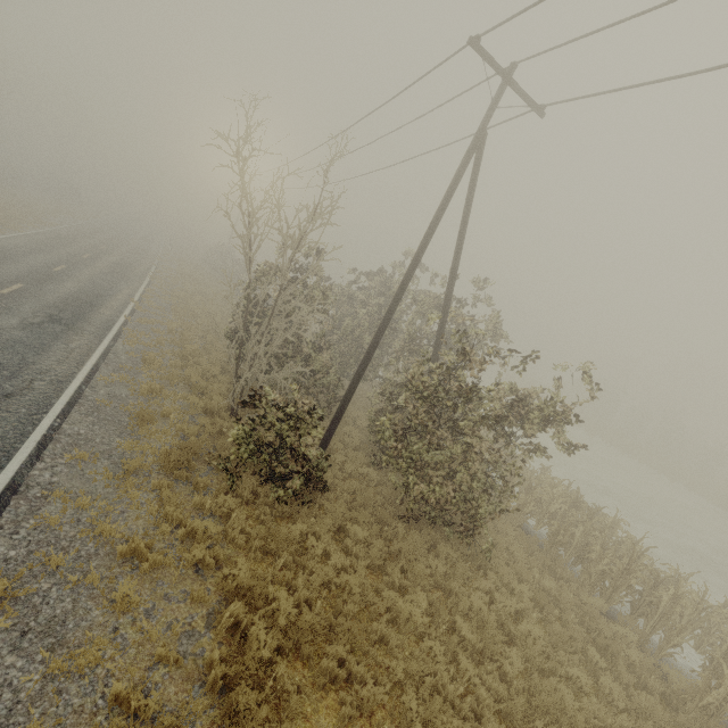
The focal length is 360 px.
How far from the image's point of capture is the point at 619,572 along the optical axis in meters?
10.1

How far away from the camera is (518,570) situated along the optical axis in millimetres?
9781

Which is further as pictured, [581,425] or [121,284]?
[581,425]

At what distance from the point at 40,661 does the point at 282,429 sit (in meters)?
4.68

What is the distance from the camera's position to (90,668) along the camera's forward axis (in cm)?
453

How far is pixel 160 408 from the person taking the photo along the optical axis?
10695 mm

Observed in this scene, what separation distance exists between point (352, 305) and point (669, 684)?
16465 mm

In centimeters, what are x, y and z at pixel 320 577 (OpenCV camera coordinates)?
(-81, 394, 672)

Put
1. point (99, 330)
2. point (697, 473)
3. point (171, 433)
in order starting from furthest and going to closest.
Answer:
1. point (697, 473)
2. point (99, 330)
3. point (171, 433)

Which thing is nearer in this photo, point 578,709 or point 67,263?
point 578,709

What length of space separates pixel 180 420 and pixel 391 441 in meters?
6.32

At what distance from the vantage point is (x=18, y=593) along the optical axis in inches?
196

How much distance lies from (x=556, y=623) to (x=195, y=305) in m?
23.4

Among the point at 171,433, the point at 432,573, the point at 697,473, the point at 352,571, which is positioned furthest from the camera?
the point at 697,473

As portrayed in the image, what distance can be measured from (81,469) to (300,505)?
4.57 m

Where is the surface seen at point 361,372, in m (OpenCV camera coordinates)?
(-0.09, 0.26, 11.07)

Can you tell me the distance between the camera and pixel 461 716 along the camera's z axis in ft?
18.6

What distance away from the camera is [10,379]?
29.1ft

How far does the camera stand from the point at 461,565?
8.69 meters

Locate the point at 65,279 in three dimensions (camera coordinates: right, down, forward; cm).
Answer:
(-1442, -409, 1758)

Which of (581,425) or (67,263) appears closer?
(67,263)
